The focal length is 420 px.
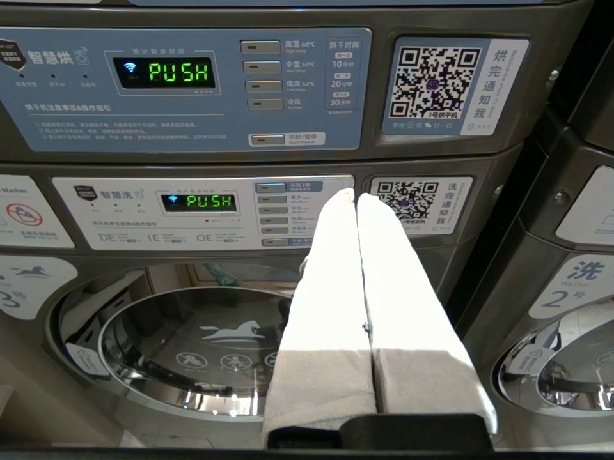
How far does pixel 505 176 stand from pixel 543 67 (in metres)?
0.13

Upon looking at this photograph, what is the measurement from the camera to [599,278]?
527 millimetres

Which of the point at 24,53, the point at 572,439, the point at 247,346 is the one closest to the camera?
the point at 24,53

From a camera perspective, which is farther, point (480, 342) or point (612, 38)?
point (480, 342)

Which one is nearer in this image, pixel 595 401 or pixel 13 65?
pixel 13 65

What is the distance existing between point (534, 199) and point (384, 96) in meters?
0.27

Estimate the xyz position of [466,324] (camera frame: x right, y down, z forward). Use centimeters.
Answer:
(26.9, 16.0, 70.4)

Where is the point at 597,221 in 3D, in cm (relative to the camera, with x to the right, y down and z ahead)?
(31.8, -0.9, 45.3)

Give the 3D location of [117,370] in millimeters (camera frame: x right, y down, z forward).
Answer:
(-326, 243, 732)

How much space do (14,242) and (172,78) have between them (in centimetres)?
30.1

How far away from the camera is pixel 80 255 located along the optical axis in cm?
48.3

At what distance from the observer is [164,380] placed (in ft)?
2.57

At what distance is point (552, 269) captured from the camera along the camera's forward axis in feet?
1.72

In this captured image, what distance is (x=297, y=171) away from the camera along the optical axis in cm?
38.9

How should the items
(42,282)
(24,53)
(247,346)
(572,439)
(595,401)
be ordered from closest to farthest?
1. (24,53)
2. (42,282)
3. (247,346)
4. (595,401)
5. (572,439)

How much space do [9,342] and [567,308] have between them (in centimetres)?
86.8

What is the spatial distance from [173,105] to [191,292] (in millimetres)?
306

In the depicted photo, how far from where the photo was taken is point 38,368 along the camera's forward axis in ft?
2.56

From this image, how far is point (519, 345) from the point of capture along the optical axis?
0.68 m

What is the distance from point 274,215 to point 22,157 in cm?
22.9

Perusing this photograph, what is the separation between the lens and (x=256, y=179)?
0.39 metres

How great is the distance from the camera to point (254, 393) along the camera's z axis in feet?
2.68

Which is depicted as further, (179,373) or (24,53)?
(179,373)
